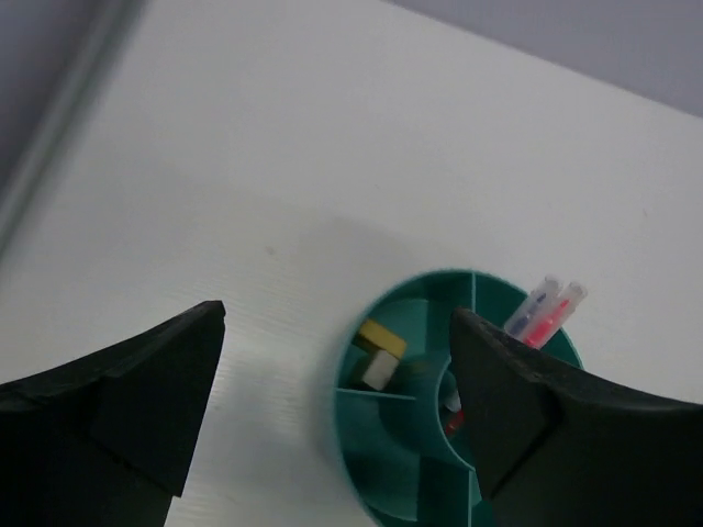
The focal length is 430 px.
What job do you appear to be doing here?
I seem to be picking items from or placing them into a divided desk organizer, though one frame can't show which.
Which object lies further away from the lens, the pens @ (544,311) or pixel (65,79)?
pixel (65,79)
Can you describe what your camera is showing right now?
Two dark gripper fingers reach over a white surface toward a round teal organizer with compartments, which holds a few small blocks and two clear pen-like items, one with blue inside and one with red.
I want the depth gap: how far behind pixel (74,459) is pixel (293,232)?
10.0 in
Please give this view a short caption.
A robot gripper hovers by a round teal organizer on a white surface.
